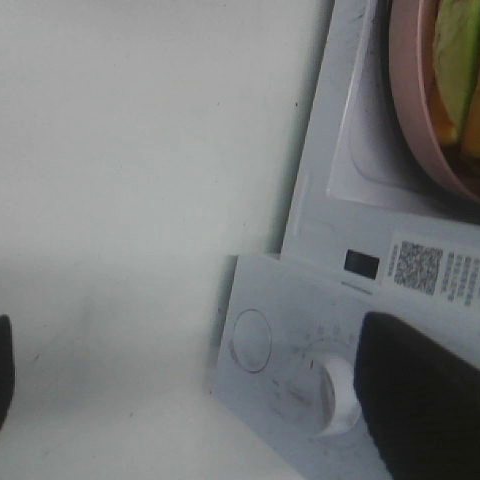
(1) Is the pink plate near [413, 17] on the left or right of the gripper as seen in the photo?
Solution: right
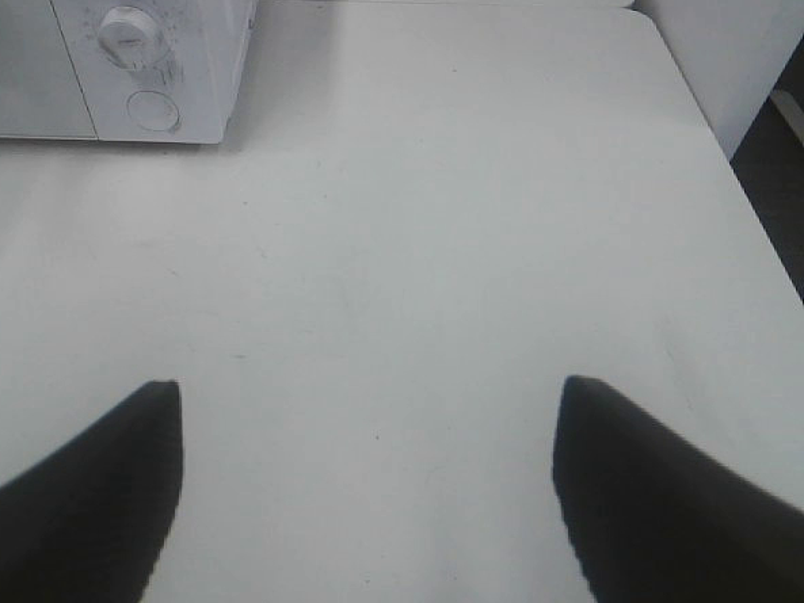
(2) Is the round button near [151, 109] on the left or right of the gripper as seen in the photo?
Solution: left
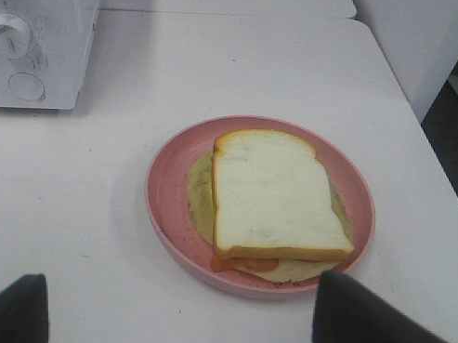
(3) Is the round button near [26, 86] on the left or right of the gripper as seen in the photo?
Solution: left
